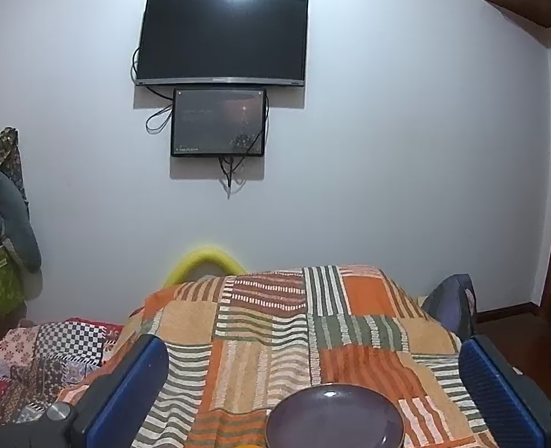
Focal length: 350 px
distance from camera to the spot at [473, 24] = 153.0 cm
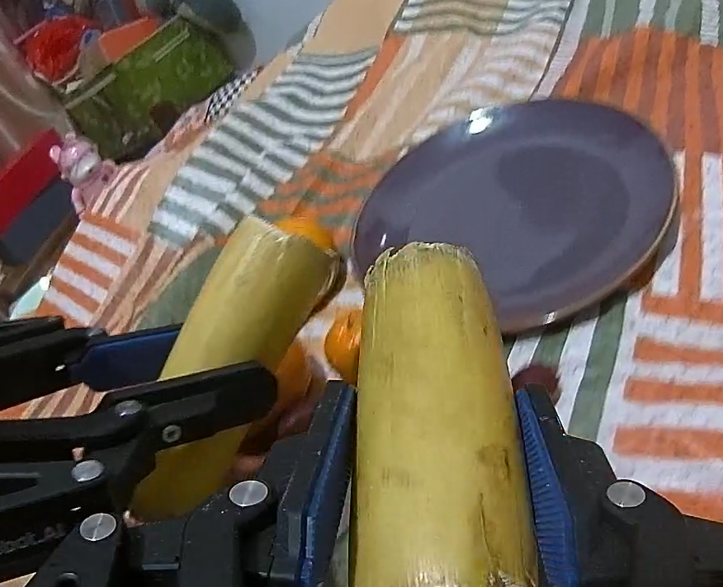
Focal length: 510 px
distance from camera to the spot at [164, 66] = 142.0 cm
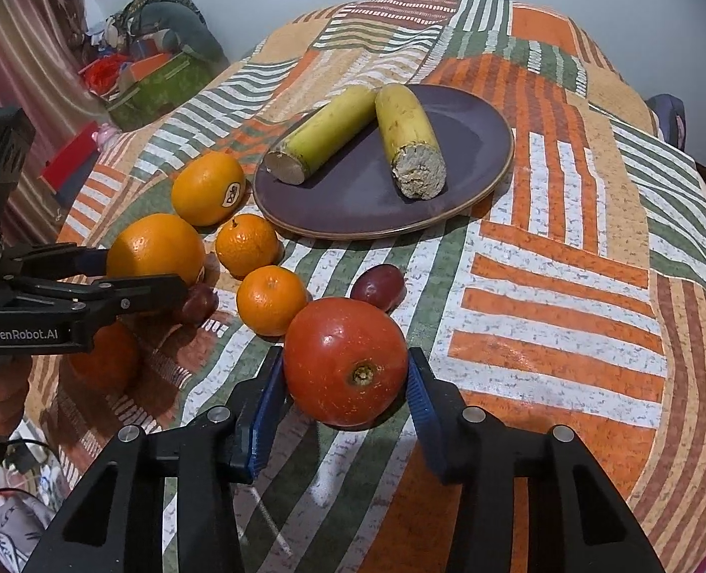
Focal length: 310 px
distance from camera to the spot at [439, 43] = 32.5 cm
